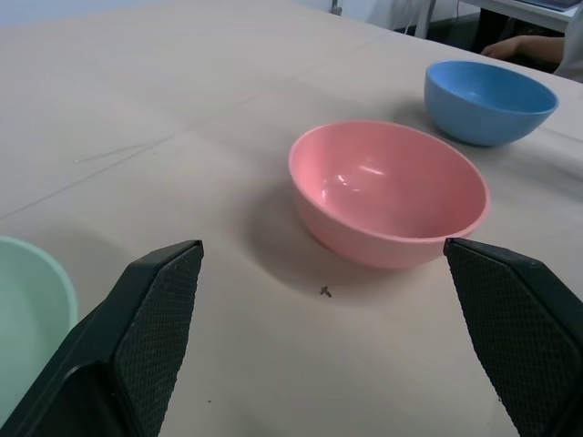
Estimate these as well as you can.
I want to know how far pixel column 127, row 162 is from the camera. Measure in centimeters.
Its depth is about 32.5cm.
Pixel column 138, row 344 and pixel column 500, row 168: which is further from the camera?
pixel column 500, row 168
What's the depth to pixel column 462, row 259 (centimeters)?
Its depth is about 9.3cm.
If I'm looking through this camera, how far away is pixel column 282, row 248 (centimeters)?
About 26.1cm from the camera.
which of pixel column 316, row 137 and pixel column 431, row 133 does the camera see from farther away
My answer is pixel column 431, row 133.
Tell me the distance between pixel column 282, row 248 and pixel column 462, row 259. Measure in centimeters.
Straight line: 17.6cm.
